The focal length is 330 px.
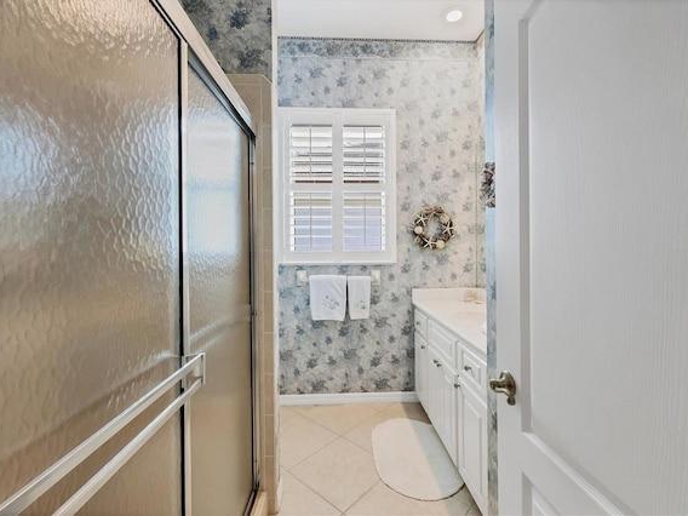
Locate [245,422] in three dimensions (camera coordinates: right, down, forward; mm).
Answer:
(-415, 692, 1422)

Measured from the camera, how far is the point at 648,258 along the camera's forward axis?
1.45 feet

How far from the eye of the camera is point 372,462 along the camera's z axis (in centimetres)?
194

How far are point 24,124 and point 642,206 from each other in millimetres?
814

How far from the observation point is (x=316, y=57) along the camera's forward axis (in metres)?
2.71

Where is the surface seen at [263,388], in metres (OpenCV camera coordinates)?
(-0.38, 0.61, 1.58)

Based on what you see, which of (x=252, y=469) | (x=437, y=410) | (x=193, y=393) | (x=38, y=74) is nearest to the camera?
(x=38, y=74)

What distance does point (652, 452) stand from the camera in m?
0.45

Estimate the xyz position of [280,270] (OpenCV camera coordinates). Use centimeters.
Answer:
(-52, 10, 276)

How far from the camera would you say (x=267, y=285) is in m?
1.60

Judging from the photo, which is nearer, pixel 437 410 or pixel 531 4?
pixel 531 4

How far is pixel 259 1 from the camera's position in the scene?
5.16 feet

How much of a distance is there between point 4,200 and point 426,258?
8.49 feet

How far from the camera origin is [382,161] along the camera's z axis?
2.75m

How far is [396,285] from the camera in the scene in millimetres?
2749

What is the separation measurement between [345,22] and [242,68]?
1383 mm

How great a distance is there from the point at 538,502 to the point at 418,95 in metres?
2.76

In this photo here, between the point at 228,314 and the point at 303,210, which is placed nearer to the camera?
the point at 228,314

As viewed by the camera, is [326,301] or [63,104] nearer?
[63,104]

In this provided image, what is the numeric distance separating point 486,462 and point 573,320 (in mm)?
1156

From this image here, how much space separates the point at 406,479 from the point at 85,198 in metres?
1.95

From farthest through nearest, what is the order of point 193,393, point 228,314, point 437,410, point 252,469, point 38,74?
1. point 437,410
2. point 252,469
3. point 228,314
4. point 193,393
5. point 38,74

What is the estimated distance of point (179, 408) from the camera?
81 centimetres
